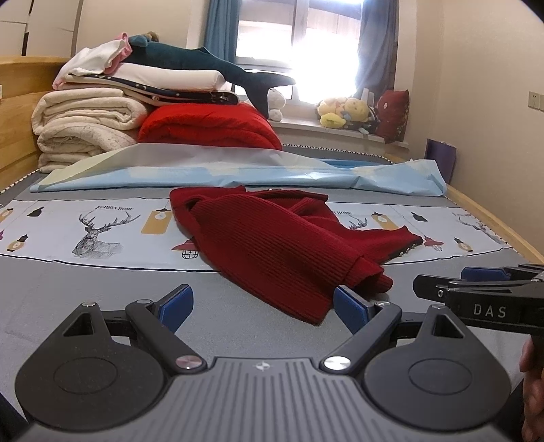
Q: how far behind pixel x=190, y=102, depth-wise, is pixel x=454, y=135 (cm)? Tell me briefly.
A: by 29 cm
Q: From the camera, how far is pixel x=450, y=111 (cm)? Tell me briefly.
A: I'd say 119 cm.
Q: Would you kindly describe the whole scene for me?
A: A bed with a grey sheet patterned with deer and small motifs fills most of the view, with a crumpled dark red cloth lying on it. Folded bedding, a bright red pillow and a light blue cloth are at the far end, near a bright window with blue-grey curtains and some soft toys on the sill. Black gripper parts are visible in the foreground.
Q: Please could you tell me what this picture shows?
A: It shows a black gripper in front of a bed where a rumpled dark red cloth lies on a patterned grey sheet.
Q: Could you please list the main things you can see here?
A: Bed, red cloth, folded bedding, red pillow, plush toys, window, curtains, black gripper.
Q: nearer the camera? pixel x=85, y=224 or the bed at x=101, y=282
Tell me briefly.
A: the bed at x=101, y=282
